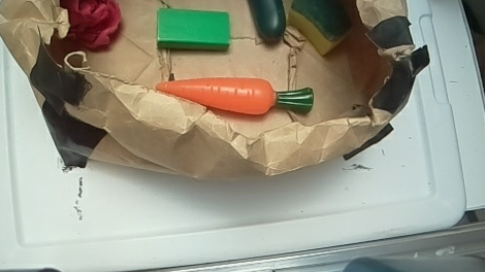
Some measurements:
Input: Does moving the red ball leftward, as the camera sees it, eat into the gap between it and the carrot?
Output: no
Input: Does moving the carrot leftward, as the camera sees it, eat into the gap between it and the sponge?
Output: no
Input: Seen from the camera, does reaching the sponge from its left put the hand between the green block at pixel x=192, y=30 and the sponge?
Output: yes
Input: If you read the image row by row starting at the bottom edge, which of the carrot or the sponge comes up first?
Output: the carrot
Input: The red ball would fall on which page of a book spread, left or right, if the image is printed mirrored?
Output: right
